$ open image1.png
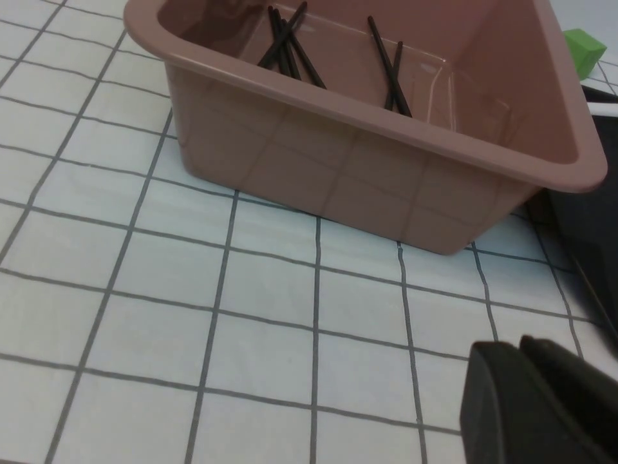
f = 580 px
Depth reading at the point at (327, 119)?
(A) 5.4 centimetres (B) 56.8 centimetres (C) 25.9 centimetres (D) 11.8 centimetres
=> (C)
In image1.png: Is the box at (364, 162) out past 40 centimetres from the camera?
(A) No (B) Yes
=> (A)
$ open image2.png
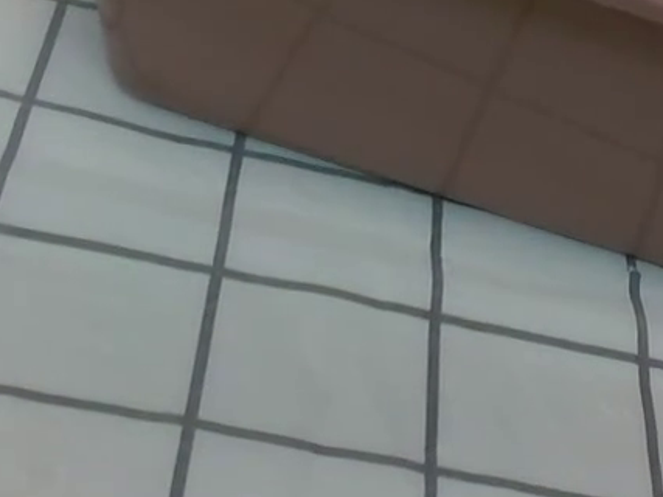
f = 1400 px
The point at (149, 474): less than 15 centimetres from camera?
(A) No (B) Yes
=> (A)
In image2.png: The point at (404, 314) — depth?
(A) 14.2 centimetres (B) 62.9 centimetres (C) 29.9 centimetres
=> (C)
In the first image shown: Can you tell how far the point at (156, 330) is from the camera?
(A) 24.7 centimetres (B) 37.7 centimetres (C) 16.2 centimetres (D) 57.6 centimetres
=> (A)
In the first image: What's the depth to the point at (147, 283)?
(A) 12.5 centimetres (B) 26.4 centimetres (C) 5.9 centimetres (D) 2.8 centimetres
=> (B)
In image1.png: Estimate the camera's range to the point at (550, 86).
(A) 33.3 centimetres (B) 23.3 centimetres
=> (A)
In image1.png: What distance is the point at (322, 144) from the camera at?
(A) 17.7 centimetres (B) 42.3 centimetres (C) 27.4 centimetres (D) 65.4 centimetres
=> (C)
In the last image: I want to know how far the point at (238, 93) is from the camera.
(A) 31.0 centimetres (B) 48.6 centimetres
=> (A)
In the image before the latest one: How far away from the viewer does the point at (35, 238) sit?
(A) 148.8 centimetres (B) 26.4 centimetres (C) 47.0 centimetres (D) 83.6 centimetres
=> (B)
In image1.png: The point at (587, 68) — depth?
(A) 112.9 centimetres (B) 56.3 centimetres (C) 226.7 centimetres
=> (B)
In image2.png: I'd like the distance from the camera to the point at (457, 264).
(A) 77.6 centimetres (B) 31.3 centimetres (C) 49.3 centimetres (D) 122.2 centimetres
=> (B)
